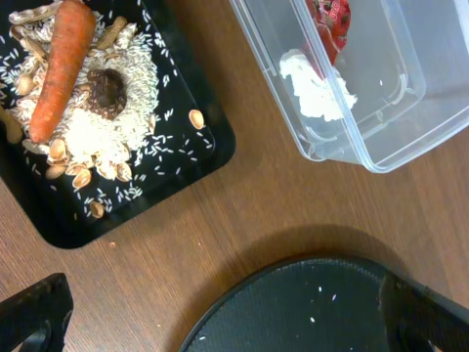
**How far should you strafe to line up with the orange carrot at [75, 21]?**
Roughly 12.5 centimetres left.

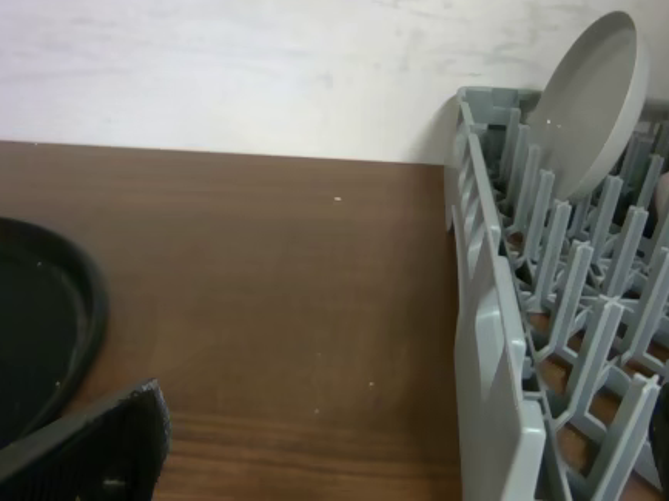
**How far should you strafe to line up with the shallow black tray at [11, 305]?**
Roughly 28.1 centimetres left.

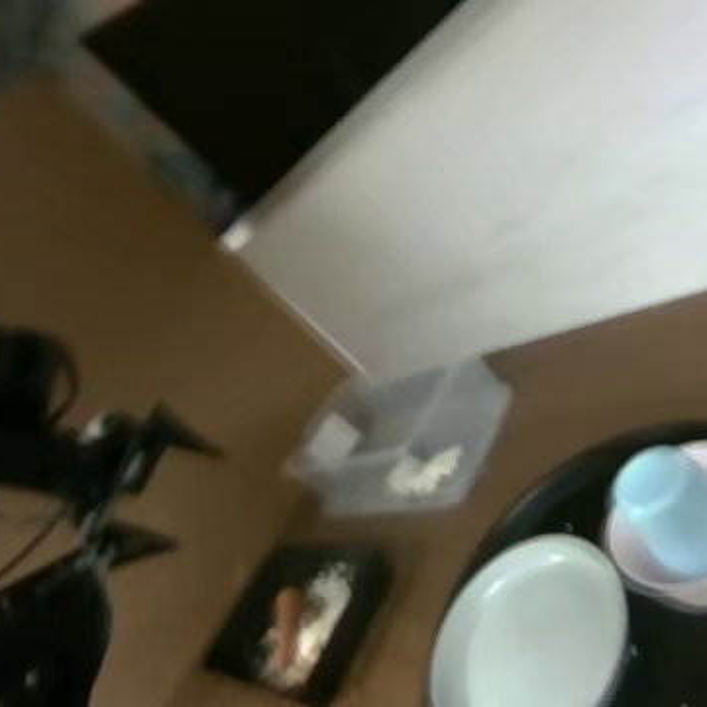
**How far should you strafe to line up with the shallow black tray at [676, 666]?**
Roughly 17.5 centimetres right.

